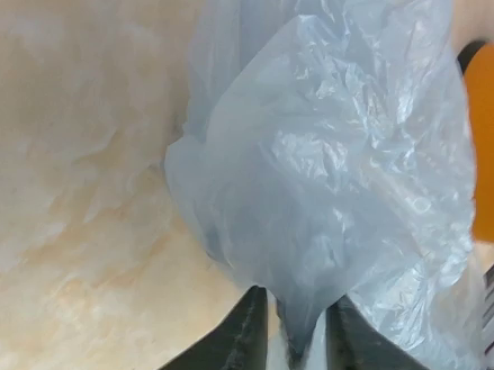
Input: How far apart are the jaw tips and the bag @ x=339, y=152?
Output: Close to 0.050 m.
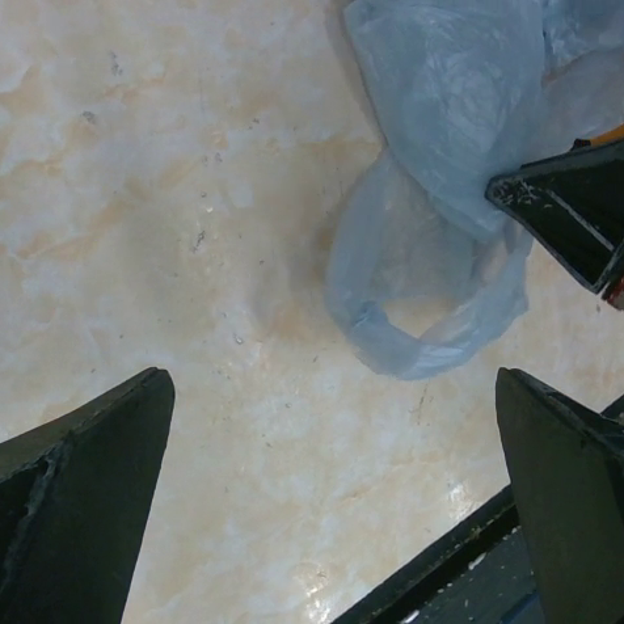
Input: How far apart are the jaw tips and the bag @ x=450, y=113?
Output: Close to 0.187 m.
